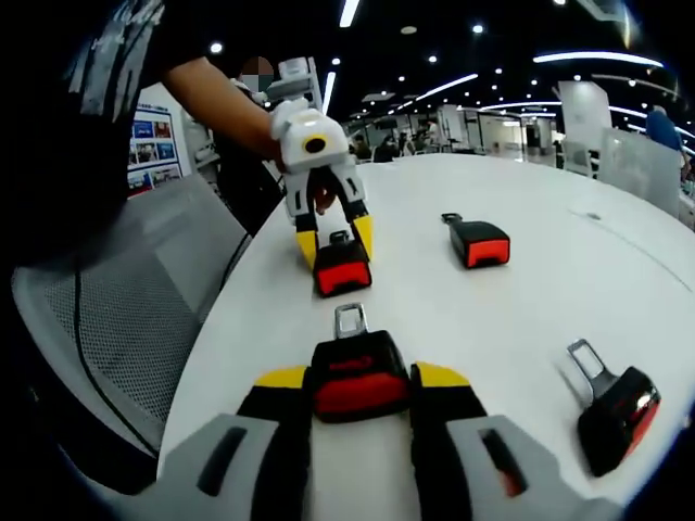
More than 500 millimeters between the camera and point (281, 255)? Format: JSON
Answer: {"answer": false}
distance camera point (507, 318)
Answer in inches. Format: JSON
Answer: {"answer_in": 5.5}
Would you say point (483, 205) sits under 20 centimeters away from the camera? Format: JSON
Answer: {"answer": false}
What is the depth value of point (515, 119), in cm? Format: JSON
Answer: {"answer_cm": 409.1}
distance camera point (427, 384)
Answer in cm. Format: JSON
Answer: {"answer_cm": 8.6}
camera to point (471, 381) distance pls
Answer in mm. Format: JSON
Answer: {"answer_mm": 108}
